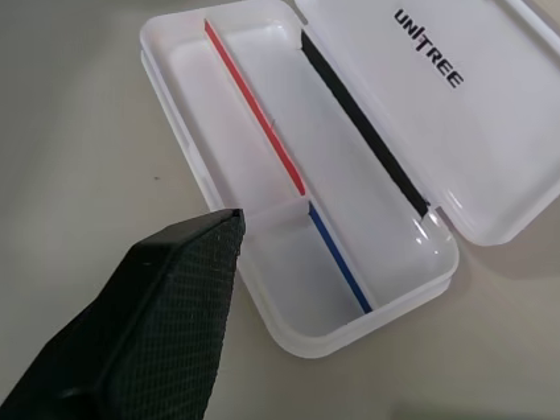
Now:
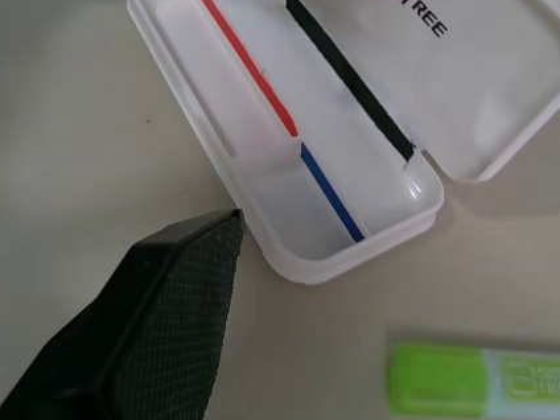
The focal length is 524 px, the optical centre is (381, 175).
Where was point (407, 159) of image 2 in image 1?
[422, 215]
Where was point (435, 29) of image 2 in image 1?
[450, 79]
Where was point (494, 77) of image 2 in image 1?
[513, 133]
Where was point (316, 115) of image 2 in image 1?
[327, 168]
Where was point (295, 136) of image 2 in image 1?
[303, 194]
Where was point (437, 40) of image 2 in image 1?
[453, 91]
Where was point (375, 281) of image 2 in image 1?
[384, 352]
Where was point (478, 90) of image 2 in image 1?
[496, 147]
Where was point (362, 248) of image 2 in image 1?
[370, 319]
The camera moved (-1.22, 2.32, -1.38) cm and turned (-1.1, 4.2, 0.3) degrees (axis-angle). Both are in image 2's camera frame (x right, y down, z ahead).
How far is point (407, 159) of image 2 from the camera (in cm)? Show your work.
Same point in image 1: (422, 215)
Lens distortion: small
With the camera's turn undone = (422, 215) rotated by (1.1, -4.2, -0.3) degrees = (384, 205)
Parallax in y = 205 − 159 = 46 px
Pixels from centre = 205 − 175 = 30 px
Depth = (focal length × move down − pixels from centre × move ahead) ÷ parallax = (524 × 2.32 − 30 × (-1.38)) ÷ 46 = (1215.68 − (-41.4)) ÷ 46 = 1257.08 ÷ 46 = 27.3 cm
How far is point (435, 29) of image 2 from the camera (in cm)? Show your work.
Same point in image 1: (450, 79)
Lens distortion: small
With the camera's turn undone = (450, 79) rotated by (1.1, -4.2, -0.3) degrees = (411, 69)
Parallax in y = 69 − 29 = 40 px
Pixels from centre = 69 − 175 = -106 px
Depth = (focal length × move down − pixels from centre × move ahead) ÷ parallax = (524 × 2.32 − (-106) × (-1.38)) ÷ 40 = (1215.68 − 146.28) ÷ 40 = 1069.4 ÷ 40 = 26.7 cm
